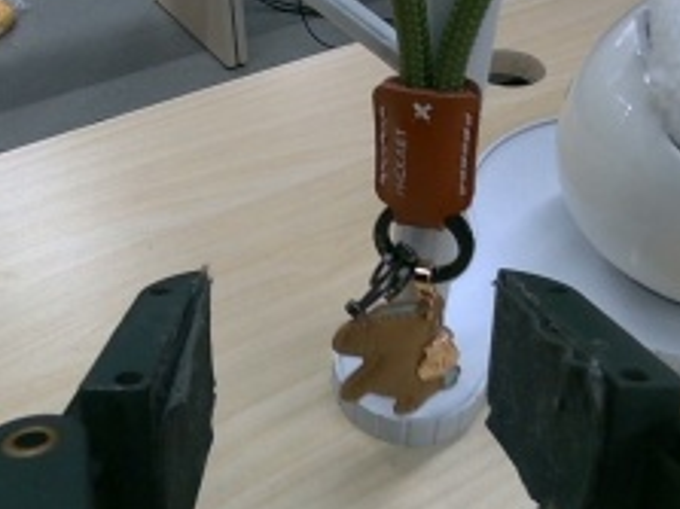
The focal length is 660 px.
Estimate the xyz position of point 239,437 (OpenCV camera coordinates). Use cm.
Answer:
(-3.8, 6.8, 24.2)

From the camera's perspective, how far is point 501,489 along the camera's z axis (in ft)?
0.755

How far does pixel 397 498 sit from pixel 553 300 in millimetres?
151

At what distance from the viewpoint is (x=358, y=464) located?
236 millimetres

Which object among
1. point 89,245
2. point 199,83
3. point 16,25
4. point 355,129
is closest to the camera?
point 89,245

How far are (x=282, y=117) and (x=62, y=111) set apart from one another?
4.693 ft

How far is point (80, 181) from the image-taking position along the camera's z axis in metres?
0.355

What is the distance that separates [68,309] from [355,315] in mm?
154

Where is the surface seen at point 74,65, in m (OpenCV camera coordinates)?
(-0.735, -0.523, 1.802)

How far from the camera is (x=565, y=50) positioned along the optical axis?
466mm

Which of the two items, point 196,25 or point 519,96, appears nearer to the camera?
point 519,96

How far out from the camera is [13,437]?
0.218 ft

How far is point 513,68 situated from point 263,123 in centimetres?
18.3

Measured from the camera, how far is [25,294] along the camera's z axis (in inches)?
11.53

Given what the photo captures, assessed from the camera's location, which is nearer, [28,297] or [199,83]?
[28,297]

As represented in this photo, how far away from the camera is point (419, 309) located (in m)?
0.197

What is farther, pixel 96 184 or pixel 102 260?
pixel 96 184

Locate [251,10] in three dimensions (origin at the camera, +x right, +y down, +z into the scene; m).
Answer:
(-0.267, -0.728, 1.985)

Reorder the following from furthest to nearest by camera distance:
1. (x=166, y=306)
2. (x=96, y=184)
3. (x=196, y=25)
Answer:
1. (x=196, y=25)
2. (x=96, y=184)
3. (x=166, y=306)

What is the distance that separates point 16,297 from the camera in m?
0.292

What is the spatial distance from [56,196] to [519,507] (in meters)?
0.270

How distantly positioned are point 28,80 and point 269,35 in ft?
2.194

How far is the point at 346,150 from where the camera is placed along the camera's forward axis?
37.6cm
